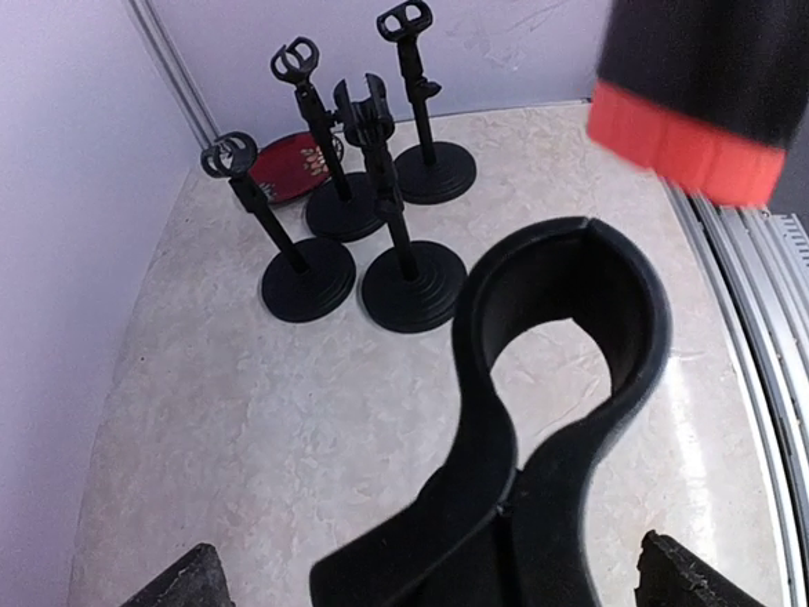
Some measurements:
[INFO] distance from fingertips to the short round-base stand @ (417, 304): 40.4 centimetres.
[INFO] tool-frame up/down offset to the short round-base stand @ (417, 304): 10.3 centimetres down.
